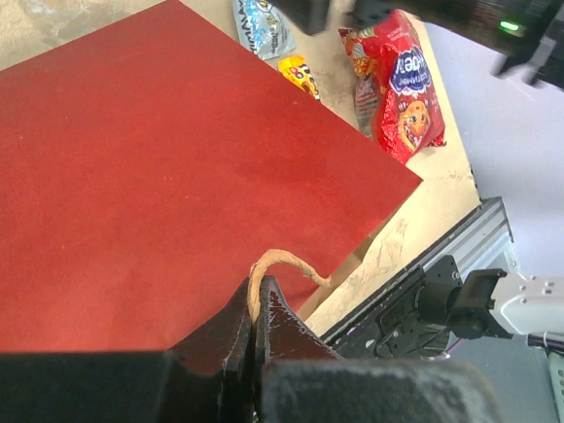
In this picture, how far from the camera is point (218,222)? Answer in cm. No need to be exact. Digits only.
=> 21
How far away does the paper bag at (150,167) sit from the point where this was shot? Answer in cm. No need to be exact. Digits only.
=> 22
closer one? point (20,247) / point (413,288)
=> point (20,247)
